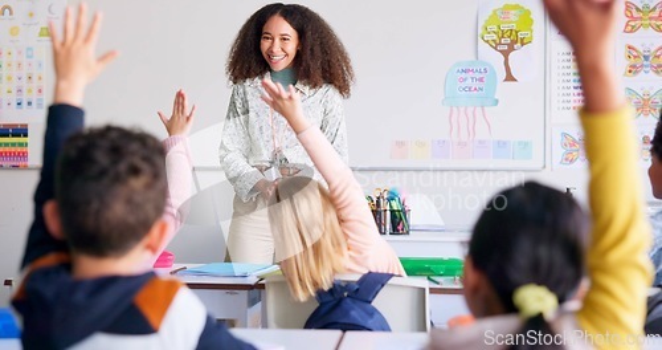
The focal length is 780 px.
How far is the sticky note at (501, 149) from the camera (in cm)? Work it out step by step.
Edges: (492, 149), (512, 149)
Actual size ≈ 11.8 cm
Size in the image = 512 − 492 = 20 px
Depth = focal length × actual size ÷ size in the image = 780 × 11.8 ÷ 20 = 460.2 cm
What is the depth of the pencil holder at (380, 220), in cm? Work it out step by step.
Edges: (381, 208), (381, 234)
Actual size ≈ 14.6 cm
Size in the image = 234 − 208 = 26 px
Depth = focal length × actual size ÷ size in the image = 780 × 14.6 ÷ 26 = 438.0 cm
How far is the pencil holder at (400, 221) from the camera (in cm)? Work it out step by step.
Edges: (399, 209), (399, 234)
Actual size ≈ 14.4 cm
Size in the image = 234 − 209 = 25 px
Depth = focal length × actual size ÷ size in the image = 780 × 14.4 ÷ 25 = 449.3 cm
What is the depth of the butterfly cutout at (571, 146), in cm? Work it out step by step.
Edges: (566, 132), (566, 165)
Actual size ≈ 19.6 cm
Size in the image = 165 − 132 = 33 px
Depth = focal length × actual size ÷ size in the image = 780 × 19.6 ÷ 33 = 463.3 cm
